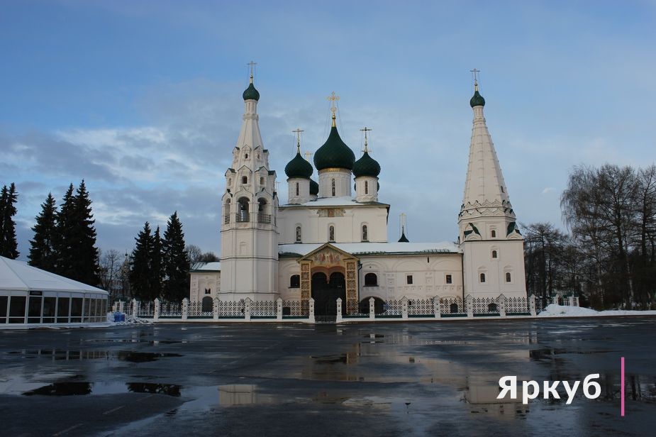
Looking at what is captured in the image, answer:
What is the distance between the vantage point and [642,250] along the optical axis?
38469 mm

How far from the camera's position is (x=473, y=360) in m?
11.4

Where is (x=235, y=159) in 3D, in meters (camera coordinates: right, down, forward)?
(-7.29, -4.65, 43.16)

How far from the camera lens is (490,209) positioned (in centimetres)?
4322

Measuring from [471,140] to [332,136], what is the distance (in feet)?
41.5

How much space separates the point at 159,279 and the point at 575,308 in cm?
3518

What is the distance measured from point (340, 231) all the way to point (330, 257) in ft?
18.4

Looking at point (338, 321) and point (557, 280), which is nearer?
point (338, 321)

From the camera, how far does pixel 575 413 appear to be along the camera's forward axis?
609 centimetres

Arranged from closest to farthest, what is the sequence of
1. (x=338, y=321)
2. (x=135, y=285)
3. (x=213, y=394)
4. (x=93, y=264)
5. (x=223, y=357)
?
(x=213, y=394), (x=223, y=357), (x=338, y=321), (x=93, y=264), (x=135, y=285)

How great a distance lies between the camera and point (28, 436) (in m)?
5.26

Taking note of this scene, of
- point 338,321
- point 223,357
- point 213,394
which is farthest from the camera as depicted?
point 338,321

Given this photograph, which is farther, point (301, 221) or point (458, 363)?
point (301, 221)

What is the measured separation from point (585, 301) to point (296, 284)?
24.6 metres

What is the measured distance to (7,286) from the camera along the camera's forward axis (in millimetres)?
25906

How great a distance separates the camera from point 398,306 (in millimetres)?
42562

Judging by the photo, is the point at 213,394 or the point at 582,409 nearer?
the point at 582,409

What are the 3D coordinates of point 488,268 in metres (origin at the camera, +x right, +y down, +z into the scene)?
(12.32, 3.84, 42.28)

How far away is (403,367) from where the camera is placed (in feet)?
33.8

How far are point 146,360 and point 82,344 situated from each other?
5647 millimetres

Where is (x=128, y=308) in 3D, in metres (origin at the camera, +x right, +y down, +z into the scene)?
(-14.31, 6.47, 39.34)

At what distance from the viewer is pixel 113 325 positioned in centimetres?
3047

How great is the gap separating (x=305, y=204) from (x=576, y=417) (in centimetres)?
4231
